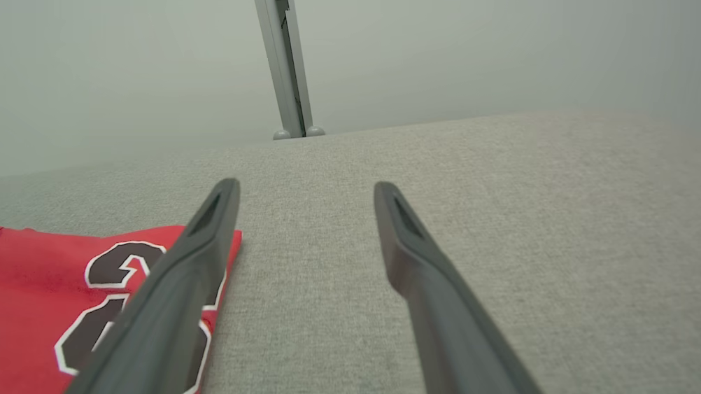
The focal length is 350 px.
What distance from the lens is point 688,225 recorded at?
229 mm

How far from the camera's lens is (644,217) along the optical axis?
0.783 feet

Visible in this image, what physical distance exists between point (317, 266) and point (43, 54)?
0.753m

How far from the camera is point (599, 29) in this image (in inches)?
23.20

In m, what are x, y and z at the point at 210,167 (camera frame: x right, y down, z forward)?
(-0.149, -0.032, 0.349)

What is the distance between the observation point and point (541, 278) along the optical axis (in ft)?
0.675

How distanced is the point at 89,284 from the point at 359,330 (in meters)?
0.155

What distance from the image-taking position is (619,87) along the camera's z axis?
65.3cm

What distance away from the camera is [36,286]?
0.190m

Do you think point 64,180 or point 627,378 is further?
point 64,180

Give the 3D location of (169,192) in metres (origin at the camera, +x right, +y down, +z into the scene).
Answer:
(-0.174, -0.004, 0.309)

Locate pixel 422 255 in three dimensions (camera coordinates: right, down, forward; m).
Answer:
(0.016, 0.013, 0.082)

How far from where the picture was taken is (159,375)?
0.054 metres

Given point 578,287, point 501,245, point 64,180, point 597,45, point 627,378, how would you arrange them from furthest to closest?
point 597,45 > point 64,180 > point 501,245 > point 578,287 > point 627,378

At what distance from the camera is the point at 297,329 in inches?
7.35

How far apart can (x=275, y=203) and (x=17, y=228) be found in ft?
0.827

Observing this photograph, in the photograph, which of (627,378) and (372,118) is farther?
(372,118)

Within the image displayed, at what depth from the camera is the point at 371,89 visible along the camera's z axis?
25.38 inches

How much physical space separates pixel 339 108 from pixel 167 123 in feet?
1.201

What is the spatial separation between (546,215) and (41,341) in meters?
0.311

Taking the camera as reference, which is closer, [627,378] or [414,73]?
[627,378]

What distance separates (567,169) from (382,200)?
253mm

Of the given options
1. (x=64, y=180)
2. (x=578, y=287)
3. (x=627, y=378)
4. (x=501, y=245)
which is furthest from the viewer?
(x=64, y=180)
